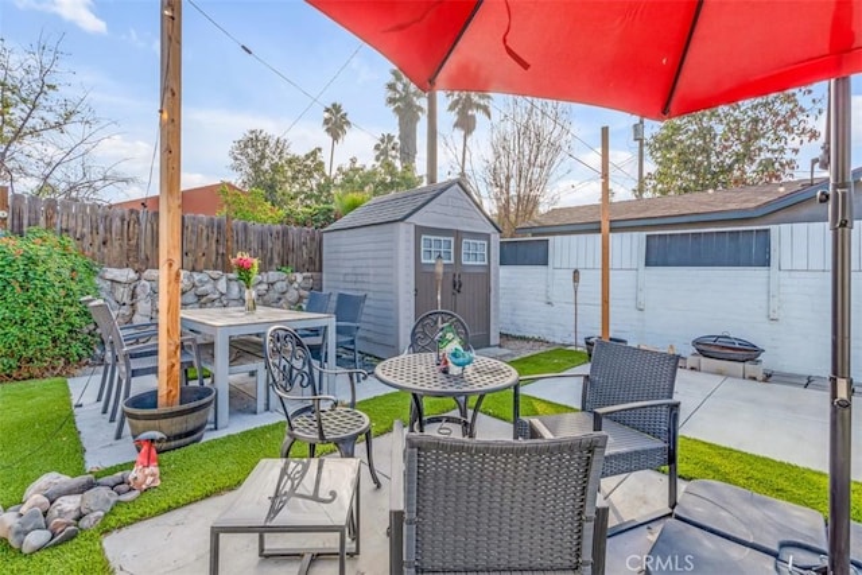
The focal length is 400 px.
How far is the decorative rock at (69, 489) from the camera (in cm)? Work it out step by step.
Edges: (43, 495), (95, 480)
Real span ≈ 31.4 cm
Span in the image = sqrt((95 - 43)^2 + (495 - 480)^2) = 54 px
Distance from the camera = focal length * real span / span in the image = 400 * 31.4 / 54 = 232.6 cm
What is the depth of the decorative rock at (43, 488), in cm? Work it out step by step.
Edges: (22, 501), (71, 477)
Real span ≈ 31.8 cm
Span in the image = sqrt((71 - 22)^2 + (501 - 477)^2) = 55 px
Distance from the camera = focal length * real span / span in the image = 400 * 31.8 / 55 = 231.3 cm
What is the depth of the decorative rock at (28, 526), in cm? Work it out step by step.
Edges: (8, 541), (43, 514)
Real span ≈ 22.2 cm
Span in the image = sqrt((43 - 8)^2 + (541 - 514)^2) = 44 px
Distance from the camera = focal length * real span / span in the image = 400 * 22.2 / 44 = 201.8 cm
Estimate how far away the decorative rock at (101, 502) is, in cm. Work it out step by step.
Edges: (81, 499), (117, 499)
Real span ≈ 20.6 cm
Span in the image = 117 - 81 = 36 px
Distance from the camera = focal length * real span / span in the image = 400 * 20.6 / 36 = 228.9 cm
